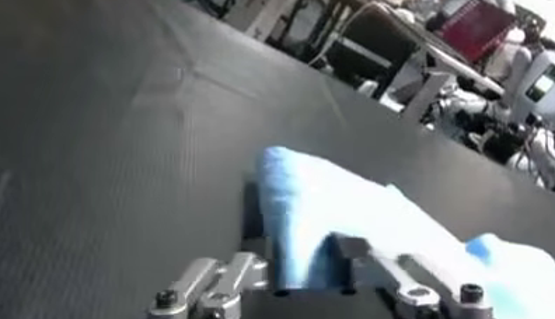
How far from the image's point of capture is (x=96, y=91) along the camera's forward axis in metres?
0.289

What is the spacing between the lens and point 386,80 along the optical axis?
247.3 cm

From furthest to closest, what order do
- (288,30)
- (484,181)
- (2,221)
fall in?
(288,30) → (484,181) → (2,221)

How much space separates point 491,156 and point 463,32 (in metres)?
0.583

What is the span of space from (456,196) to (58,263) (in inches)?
15.33

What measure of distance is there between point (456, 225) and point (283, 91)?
204mm

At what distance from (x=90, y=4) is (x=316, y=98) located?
234mm

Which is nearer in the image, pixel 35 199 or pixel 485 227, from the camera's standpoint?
pixel 35 199

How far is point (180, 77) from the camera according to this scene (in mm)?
364

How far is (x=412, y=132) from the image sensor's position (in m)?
0.570

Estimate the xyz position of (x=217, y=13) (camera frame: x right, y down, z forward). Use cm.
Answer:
(-46.2, -113.4, 352.5)

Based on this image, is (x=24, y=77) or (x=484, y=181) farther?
(x=484, y=181)

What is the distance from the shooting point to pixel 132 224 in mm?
218

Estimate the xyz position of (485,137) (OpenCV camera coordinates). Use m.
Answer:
(0.940, -0.099, 2.054)

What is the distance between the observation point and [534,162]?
1.635m

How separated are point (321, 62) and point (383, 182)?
3.651 metres

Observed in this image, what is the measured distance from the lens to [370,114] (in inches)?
21.22

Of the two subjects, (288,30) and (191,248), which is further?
(288,30)

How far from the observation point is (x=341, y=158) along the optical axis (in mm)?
394

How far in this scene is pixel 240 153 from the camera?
12.54 inches

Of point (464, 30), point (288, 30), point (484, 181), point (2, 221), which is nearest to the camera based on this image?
point (2, 221)

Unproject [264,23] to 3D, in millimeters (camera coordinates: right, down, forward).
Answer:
(-72, -737, 2453)

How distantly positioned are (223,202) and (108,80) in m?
0.119
